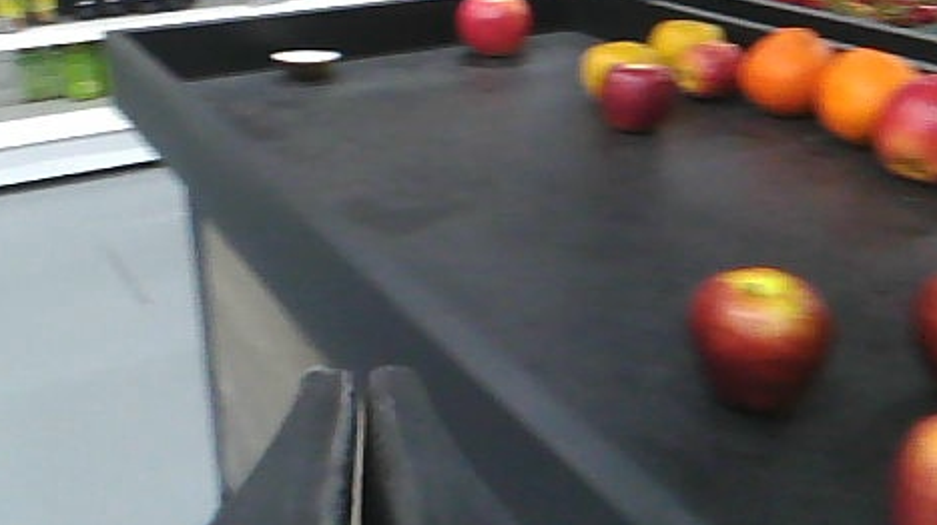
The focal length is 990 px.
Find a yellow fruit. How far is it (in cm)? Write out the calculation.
Position in the image: (600, 57)
Endpoints: (580, 80), (643, 44)
Span in the image = √((643 - 580)² + (80 - 44)²) = 73 px
Real span ≈ 8.2 cm
Distance from the camera = focal length · real span / span in the image = 990 · 8.2 / 73 = 111.2 cm
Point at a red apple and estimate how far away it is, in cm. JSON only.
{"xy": [935, 135], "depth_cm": 89.3}
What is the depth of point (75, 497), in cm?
160.7
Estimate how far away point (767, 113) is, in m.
1.134
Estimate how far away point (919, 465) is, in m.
0.463
